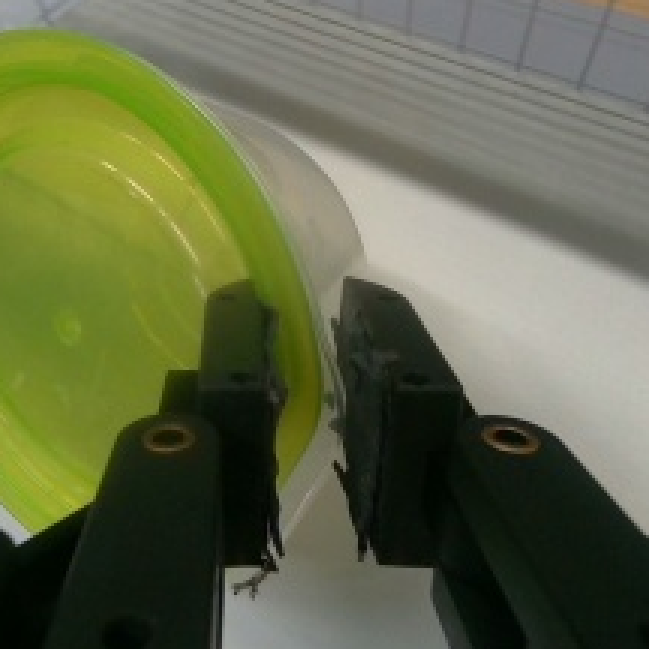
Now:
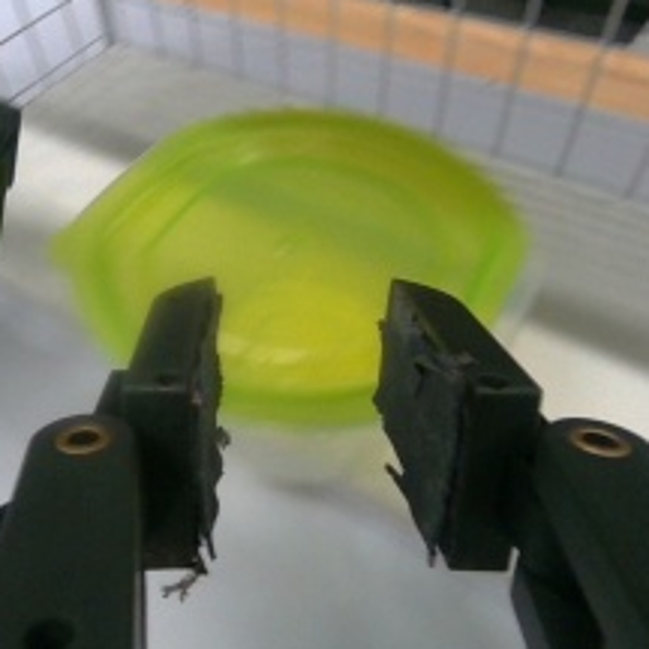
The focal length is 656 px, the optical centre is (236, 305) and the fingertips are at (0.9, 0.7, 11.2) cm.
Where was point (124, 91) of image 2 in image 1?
[159, 1]
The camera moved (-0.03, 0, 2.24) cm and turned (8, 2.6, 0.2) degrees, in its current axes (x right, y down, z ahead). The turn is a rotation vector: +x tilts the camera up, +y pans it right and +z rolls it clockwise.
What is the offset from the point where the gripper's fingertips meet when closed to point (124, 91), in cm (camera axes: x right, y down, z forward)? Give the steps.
Match in image 1: (159, 1)
Lens distortion: small
With the camera's turn undone = (159, 1) rotated by (-8, -2.6, -0.2) degrees = (133, 105)
Disparity in y = 105 − 91 = 14 px
Pixels from centre = 105 − 305 = -200 px
Depth = (focal length × move down − pixels from centre × move ahead) / disparity = (656 × 0 − (-200) × 2.24) / 14 = (0 − (-448)) / 14 = 448 / 14 = 32.0 cm
Right of the camera = (x − centre x) × depth / focal length = (124 − 236) × 32.0 / 656 = -5.5 cm
Down from the camera = (y − centre y) × depth / focal length = (91 − 305) × 32.0 / 656 = -10.4 cm
From the fingertips = (right, down, depth) − fingertips = (-5.5, -10.4, 32.0) − (0.9, 0.7, 11.2) = (-6.4, -11.1, 20.8) cm
If I closed now, would that point be between the fingertips? no
